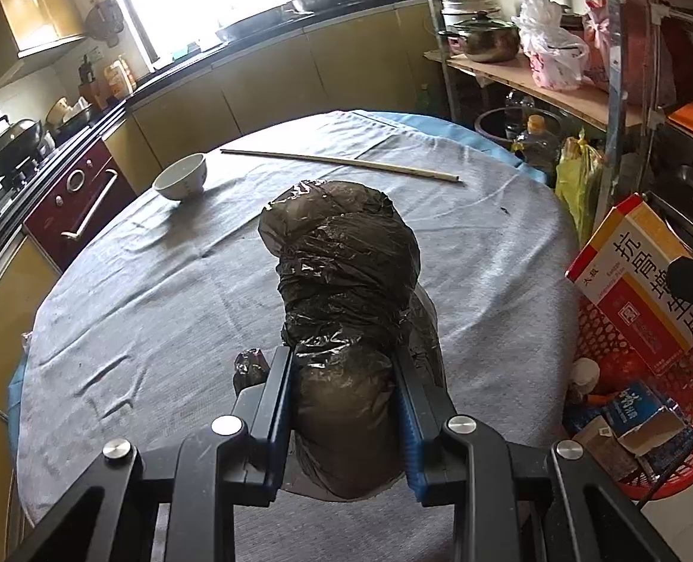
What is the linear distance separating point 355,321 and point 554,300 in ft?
0.81

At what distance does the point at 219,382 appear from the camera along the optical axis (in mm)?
332

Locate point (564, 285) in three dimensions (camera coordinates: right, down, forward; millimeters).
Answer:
(198, 6, 290)

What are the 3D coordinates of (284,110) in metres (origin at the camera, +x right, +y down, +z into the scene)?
(-0.278, -0.762, 1.491)

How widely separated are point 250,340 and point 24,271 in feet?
2.25

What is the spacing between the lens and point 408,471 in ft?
0.26

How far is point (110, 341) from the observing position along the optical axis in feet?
1.38

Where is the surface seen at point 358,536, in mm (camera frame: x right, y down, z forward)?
(10, 177, 209)

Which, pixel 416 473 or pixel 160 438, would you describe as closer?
pixel 416 473

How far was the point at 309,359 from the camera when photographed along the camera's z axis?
10.6cm

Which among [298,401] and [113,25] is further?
[113,25]

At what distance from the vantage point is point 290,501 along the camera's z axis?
23.7 centimetres

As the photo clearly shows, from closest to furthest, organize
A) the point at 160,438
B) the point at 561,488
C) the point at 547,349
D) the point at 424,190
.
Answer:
the point at 561,488 < the point at 547,349 < the point at 160,438 < the point at 424,190

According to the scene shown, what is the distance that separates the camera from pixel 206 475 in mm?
62

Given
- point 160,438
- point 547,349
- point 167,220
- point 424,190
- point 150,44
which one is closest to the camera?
point 547,349

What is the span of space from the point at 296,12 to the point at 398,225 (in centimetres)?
177.3

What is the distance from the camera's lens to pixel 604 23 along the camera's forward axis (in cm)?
42.4

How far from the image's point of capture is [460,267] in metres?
0.35

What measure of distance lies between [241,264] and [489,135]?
0.81m

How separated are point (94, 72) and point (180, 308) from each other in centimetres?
201.3

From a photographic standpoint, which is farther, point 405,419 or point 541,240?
point 541,240

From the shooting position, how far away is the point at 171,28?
1.57 meters

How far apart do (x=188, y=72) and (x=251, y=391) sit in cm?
165.2
